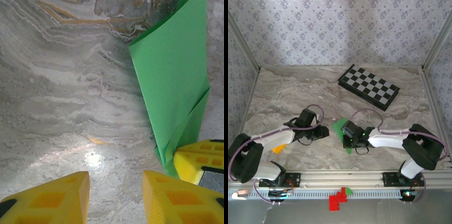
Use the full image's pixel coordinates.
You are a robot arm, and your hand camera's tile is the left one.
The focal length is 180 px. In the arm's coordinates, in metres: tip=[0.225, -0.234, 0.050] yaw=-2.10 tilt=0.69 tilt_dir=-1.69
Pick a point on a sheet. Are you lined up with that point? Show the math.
Sheet: at (173, 84)
Going straight down, the gripper lands at: (80, 155)
Error right in the image ≈ 0.081 m
Error up in the image ≈ 0.046 m
Image right, in the arm's axes = (cos(yaw), sin(yaw)) = (cos(-2.10), sin(-2.10)) = (-0.505, -0.863)
Image up, in the arm's axes = (-sin(yaw), cos(yaw)) = (0.863, -0.505)
Move = error right * image right + error up * image up = 0.081 * (-0.505, -0.863) + 0.046 * (0.863, -0.505) = (-0.001, -0.093) m
New position = tip + move = (0.225, -0.234) + (-0.001, -0.093) = (0.224, -0.327) m
Distance to move = sqrt((-0.001)^2 + (-0.093)^2) = 0.093 m
Lined up (within 0.02 m)? 0.093 >= 0.02, so no
